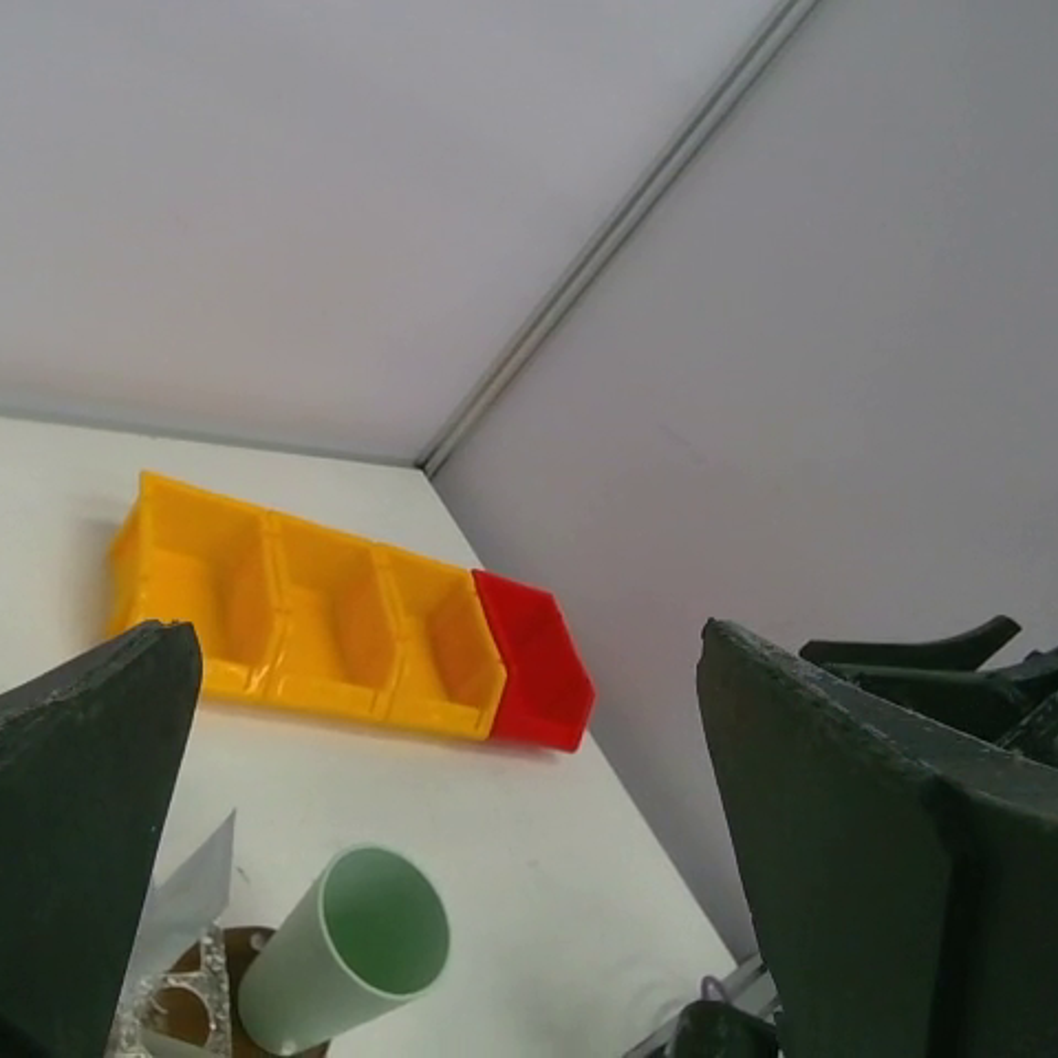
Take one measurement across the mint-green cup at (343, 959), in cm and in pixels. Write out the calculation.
Actual span ≈ 7.7 cm
Edge pixels: (287, 916), (400, 1004)
Apparent span = sqrt((400 - 287)^2 + (1004 - 916)^2) = 143 px
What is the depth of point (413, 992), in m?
0.47
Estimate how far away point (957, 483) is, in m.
0.79
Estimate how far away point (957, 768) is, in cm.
8.3
